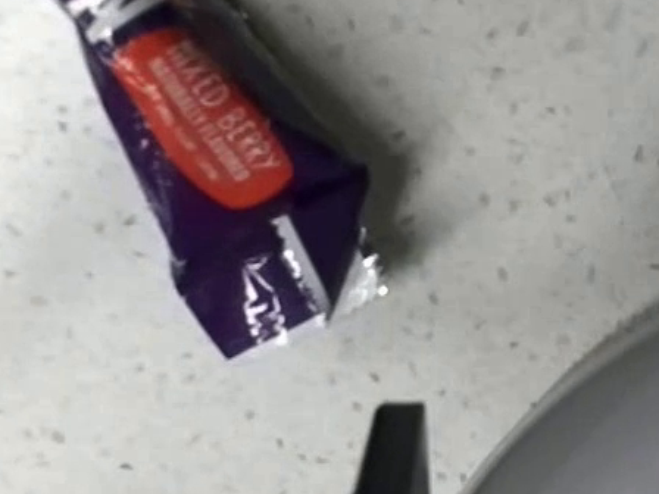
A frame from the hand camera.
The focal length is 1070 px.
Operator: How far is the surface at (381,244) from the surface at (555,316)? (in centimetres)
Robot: About 4.3 centimetres.
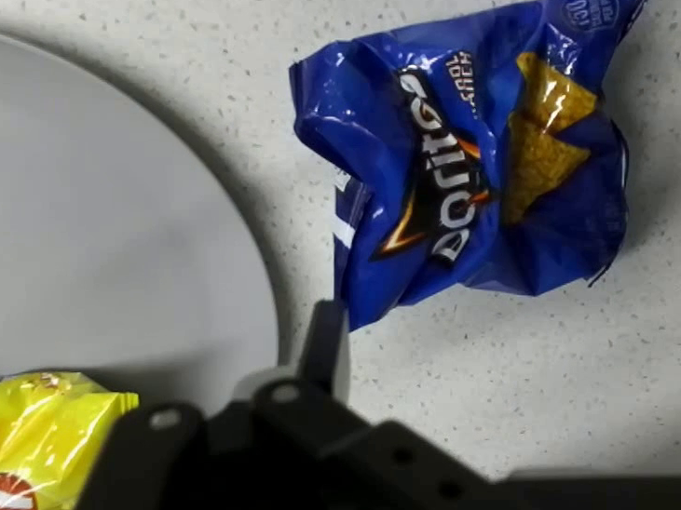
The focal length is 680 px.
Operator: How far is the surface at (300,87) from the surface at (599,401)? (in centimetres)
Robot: About 22.5 centimetres.
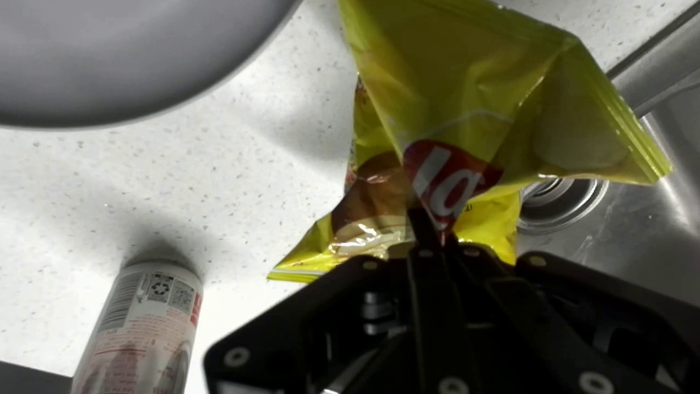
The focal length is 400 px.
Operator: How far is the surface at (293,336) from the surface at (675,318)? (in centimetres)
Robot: About 8.9 centimetres.
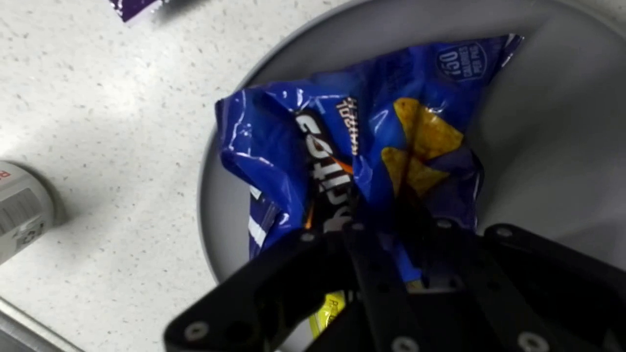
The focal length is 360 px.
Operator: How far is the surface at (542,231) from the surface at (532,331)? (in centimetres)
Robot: About 16.4 centimetres.
